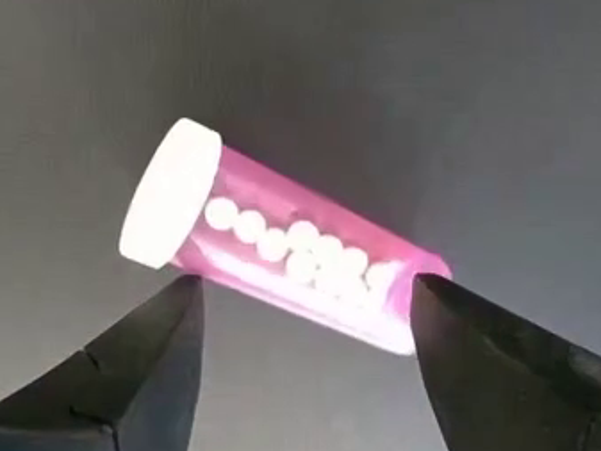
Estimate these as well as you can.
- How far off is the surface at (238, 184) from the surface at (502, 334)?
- roughly 5.1 centimeters
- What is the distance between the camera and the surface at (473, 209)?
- roughly 13.1 centimeters
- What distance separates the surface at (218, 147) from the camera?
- roughly 10.4 centimeters
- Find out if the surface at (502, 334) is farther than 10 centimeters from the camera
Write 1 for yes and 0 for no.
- 0
